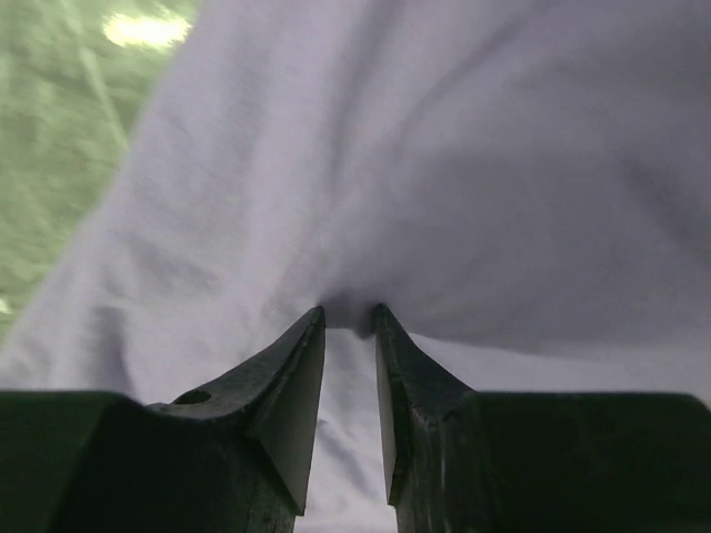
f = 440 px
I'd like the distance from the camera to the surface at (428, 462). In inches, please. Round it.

Estimated at 2 in.

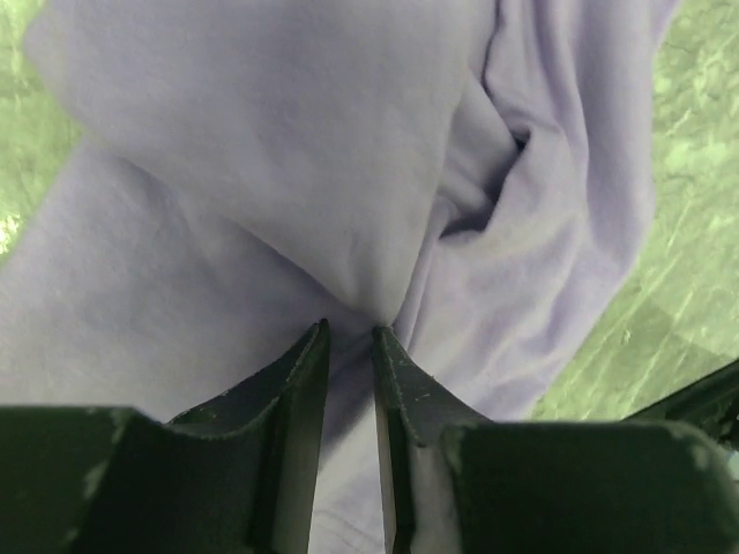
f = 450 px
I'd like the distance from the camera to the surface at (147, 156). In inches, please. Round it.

Estimated at 4 in.

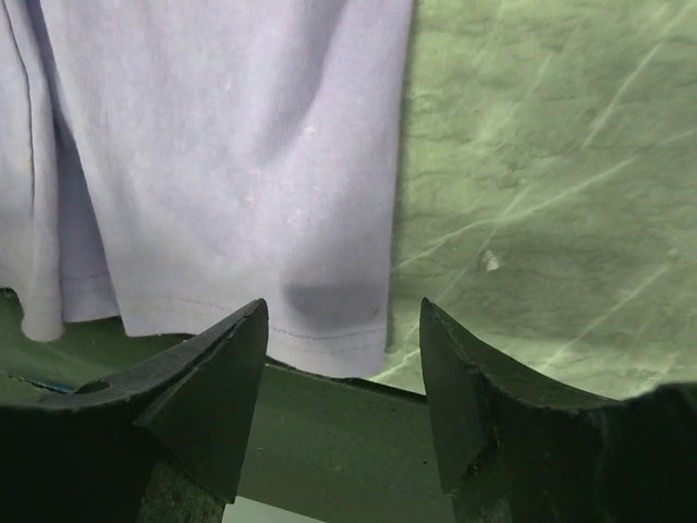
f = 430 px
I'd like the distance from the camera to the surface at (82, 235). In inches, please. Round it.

Estimated at 7 in.

